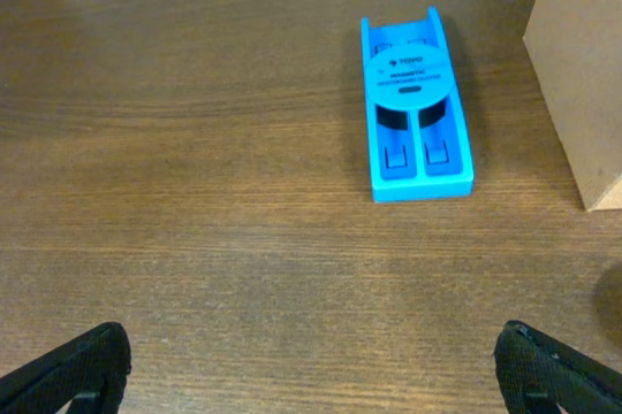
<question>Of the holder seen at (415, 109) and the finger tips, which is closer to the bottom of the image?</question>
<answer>the finger tips</answer>
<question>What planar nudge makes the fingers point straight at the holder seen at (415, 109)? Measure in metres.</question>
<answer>right by 0.055, up by 0.030</answer>
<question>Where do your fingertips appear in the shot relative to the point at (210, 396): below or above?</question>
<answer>above</answer>
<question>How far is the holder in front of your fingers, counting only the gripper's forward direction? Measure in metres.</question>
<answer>0.140</answer>
